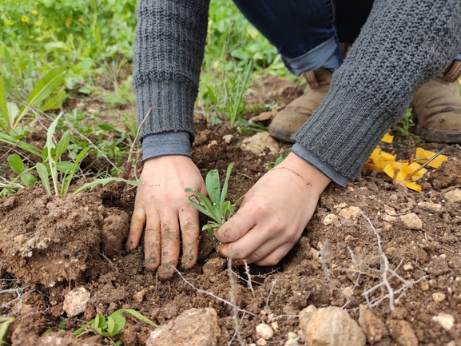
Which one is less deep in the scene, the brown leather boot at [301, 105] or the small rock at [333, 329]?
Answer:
small rock
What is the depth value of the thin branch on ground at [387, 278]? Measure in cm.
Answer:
64.8
